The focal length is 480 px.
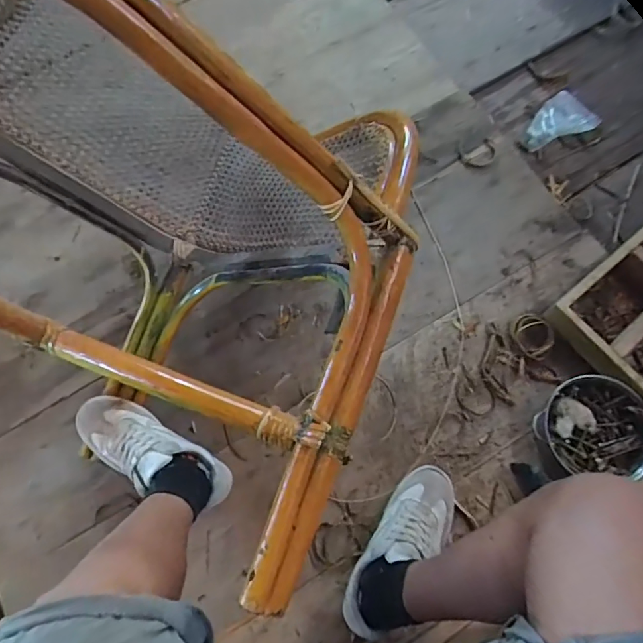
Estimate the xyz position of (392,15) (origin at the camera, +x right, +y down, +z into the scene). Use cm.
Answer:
(15.9, -68.9, 107.3)

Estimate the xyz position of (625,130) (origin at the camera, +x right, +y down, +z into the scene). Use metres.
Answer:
(0.635, -0.400, 0.995)

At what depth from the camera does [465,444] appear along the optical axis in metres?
0.80

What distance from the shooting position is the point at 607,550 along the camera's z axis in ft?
1.34

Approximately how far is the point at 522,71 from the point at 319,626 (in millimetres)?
1168

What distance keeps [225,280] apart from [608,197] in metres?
0.73

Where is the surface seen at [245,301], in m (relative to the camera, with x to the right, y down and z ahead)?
(-0.139, -0.036, 0.875)

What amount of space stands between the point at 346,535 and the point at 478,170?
72.6 cm

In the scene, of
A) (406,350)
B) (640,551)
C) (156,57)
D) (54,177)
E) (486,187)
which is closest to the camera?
(156,57)

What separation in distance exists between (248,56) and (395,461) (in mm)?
850

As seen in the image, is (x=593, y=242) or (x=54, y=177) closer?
(x=54, y=177)

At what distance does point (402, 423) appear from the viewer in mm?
821

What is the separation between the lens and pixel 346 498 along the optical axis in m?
0.79

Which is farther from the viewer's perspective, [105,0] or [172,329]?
[172,329]

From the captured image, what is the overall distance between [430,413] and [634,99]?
0.78m

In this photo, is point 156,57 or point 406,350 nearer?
point 156,57

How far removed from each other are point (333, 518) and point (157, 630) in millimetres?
402

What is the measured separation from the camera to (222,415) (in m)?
0.46

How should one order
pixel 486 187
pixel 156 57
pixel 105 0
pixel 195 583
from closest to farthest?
1. pixel 105 0
2. pixel 156 57
3. pixel 195 583
4. pixel 486 187

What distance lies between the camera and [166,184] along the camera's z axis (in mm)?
797

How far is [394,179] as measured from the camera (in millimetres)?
615

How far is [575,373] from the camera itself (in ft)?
2.75

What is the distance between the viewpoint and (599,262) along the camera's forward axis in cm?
89.4
